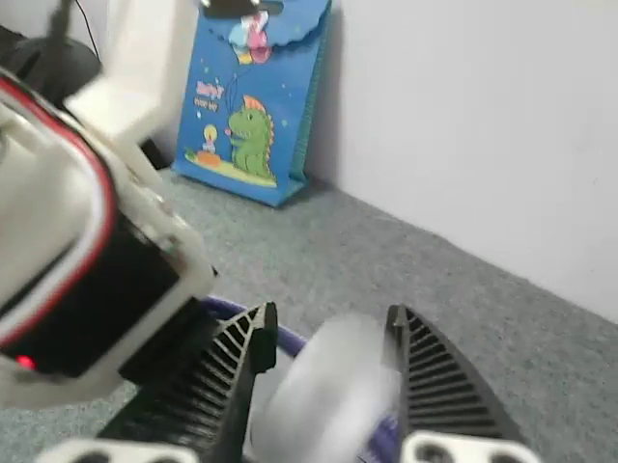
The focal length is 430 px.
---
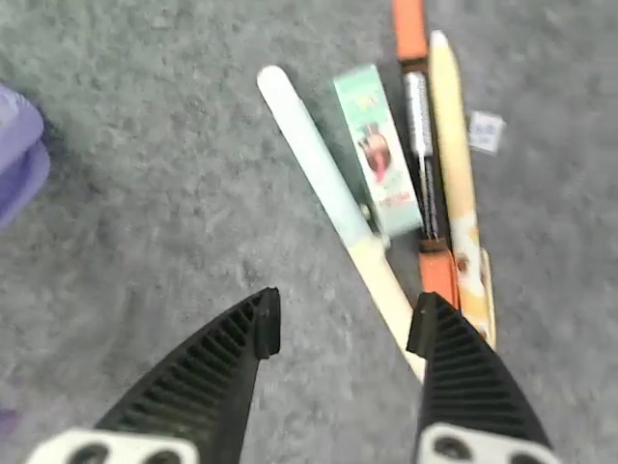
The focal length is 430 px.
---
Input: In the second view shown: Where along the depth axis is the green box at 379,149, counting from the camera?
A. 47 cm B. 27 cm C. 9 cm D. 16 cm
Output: D
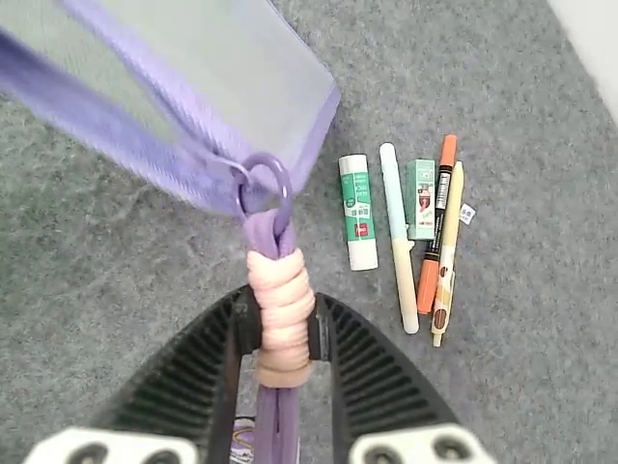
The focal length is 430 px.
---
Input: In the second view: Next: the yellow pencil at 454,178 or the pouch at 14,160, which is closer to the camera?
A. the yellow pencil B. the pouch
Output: B
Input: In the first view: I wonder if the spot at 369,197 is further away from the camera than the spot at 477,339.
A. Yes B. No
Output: A
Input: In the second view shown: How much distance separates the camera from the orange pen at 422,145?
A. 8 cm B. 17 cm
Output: B
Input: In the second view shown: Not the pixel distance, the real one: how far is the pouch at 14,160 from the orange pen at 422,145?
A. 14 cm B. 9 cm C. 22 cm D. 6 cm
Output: A
